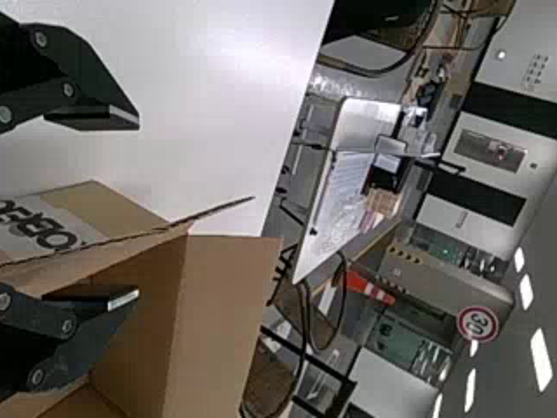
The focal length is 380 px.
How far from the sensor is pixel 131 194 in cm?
36.1

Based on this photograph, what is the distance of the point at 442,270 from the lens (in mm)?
7752

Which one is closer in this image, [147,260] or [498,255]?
[147,260]

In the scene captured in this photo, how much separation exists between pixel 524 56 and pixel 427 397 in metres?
9.08

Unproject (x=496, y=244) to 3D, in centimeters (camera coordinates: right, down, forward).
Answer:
(564.4, 92.4, 939.7)

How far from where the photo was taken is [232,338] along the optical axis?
1.054 ft

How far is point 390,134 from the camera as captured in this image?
1.47 metres

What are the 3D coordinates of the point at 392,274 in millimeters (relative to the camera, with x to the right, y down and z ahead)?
(2537, 1451, 8239)

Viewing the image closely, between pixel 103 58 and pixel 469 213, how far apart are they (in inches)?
420.21

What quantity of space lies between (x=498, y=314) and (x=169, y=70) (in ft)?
28.04

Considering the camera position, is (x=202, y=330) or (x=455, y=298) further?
(x=455, y=298)

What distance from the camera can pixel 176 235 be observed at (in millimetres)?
243

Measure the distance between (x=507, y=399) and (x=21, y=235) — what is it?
21.262 feet

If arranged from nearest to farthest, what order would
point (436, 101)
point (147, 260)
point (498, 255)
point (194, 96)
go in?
point (147, 260) → point (194, 96) → point (436, 101) → point (498, 255)

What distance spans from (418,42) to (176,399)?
49.90 inches

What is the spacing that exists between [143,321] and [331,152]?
80.7cm

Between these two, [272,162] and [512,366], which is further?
[512,366]

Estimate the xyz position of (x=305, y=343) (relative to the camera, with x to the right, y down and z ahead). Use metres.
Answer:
(0.130, 0.642, 1.786)

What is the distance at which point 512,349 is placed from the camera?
5854 millimetres

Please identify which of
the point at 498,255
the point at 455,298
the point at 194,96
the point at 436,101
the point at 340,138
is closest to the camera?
the point at 194,96

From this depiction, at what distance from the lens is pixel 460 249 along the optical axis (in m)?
9.86

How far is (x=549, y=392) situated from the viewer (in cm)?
396.9

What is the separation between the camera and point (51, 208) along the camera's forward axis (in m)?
0.27
